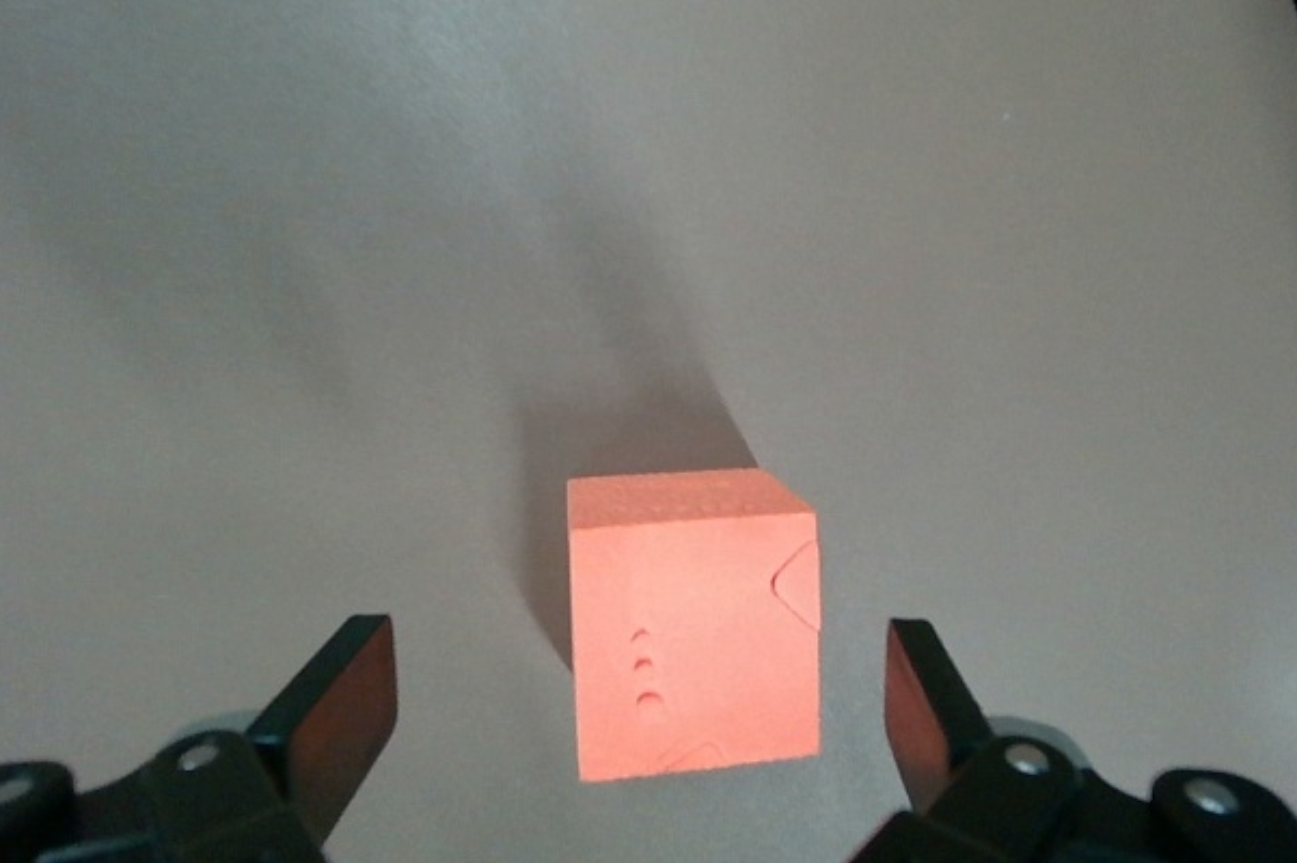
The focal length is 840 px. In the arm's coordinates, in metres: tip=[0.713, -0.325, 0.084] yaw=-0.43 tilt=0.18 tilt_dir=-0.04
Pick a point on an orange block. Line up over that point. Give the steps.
Orange block: pixel (693, 564)
Where the gripper would land: (626, 617)
Offset right in the picture: about 0.017 m
Offset up in the picture: about 0.011 m
Picture right, in the arm's axes = (cos(yaw), sin(yaw)) = (cos(-0.43), sin(-0.43)) = (0.909, -0.417)
Picture up, in the arm's axes = (-sin(yaw), cos(yaw)) = (0.417, 0.909)
Move = offset right * picture right + offset up * picture up = 0.017 * (0.909, -0.417) + 0.011 * (0.417, 0.909) = (0.020, 0.003) m
Target = tip + move = (0.713, -0.325) + (0.020, 0.003) = (0.733, -0.322) m
Length of the move = sqrt(0.020^2 + 0.003^2) = 0.02022 m
Lined up before moving (within 0.02 m)? 0.02022 >= 0.02, so no
